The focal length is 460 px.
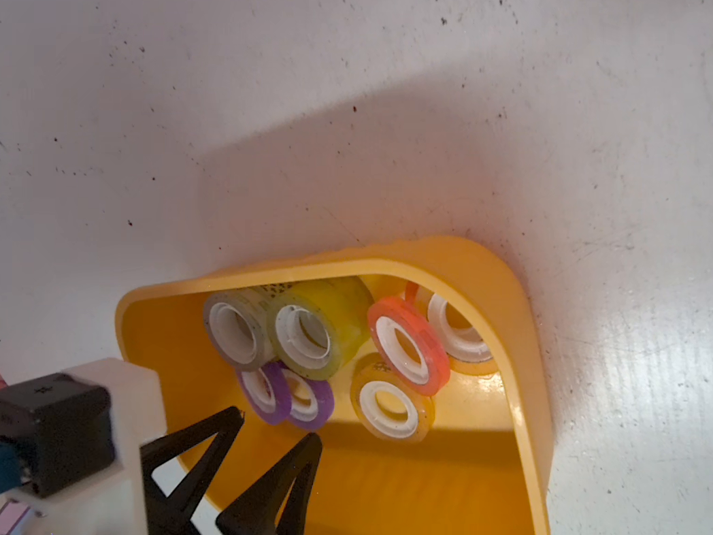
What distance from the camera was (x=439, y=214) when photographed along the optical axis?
220 millimetres

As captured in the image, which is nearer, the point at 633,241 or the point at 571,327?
the point at 633,241

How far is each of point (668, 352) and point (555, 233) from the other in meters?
0.070

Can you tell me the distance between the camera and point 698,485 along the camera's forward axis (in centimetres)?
18.3

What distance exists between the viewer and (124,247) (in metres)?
0.385

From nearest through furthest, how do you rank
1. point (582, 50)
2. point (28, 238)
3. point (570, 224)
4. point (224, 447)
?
point (582, 50)
point (570, 224)
point (224, 447)
point (28, 238)

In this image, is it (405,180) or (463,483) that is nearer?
(405,180)

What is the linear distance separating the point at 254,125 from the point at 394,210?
89 millimetres

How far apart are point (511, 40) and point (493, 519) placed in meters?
0.218

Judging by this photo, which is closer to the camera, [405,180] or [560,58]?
[560,58]

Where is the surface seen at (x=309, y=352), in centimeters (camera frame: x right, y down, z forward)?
(-2.4, 4.5, 26.1)

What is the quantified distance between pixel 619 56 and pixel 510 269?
88mm

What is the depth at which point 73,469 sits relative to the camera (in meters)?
0.194

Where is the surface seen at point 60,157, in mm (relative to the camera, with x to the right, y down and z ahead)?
(-202, -69, 386)

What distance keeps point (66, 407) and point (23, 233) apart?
1.087ft

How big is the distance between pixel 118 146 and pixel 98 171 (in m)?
0.035

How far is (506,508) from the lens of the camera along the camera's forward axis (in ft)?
0.765

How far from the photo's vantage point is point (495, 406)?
237 mm

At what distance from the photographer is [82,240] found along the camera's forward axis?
0.416 m

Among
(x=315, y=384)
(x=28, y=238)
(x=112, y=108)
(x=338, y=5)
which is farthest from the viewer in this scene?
(x=28, y=238)

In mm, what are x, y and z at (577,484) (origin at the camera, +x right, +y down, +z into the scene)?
(121, 112, 224)

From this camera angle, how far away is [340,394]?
0.305 m

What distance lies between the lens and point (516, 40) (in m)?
0.177
